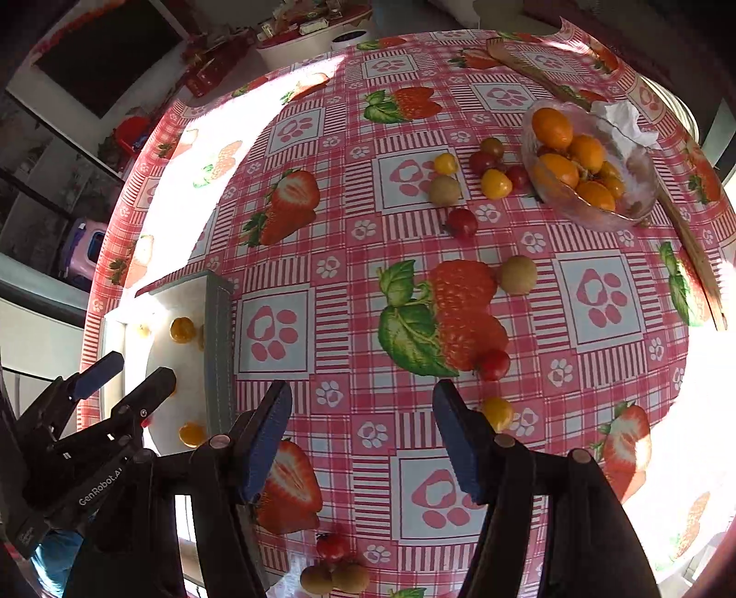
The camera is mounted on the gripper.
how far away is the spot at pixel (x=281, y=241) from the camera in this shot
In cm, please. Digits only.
23.4
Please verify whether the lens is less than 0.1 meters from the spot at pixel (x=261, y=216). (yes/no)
no
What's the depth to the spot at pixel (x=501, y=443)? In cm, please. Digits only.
7.1
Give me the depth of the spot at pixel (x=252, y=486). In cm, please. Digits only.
6.4
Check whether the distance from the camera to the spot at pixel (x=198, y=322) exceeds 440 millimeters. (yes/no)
no
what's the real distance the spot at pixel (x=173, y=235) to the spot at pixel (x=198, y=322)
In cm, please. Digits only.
15.2
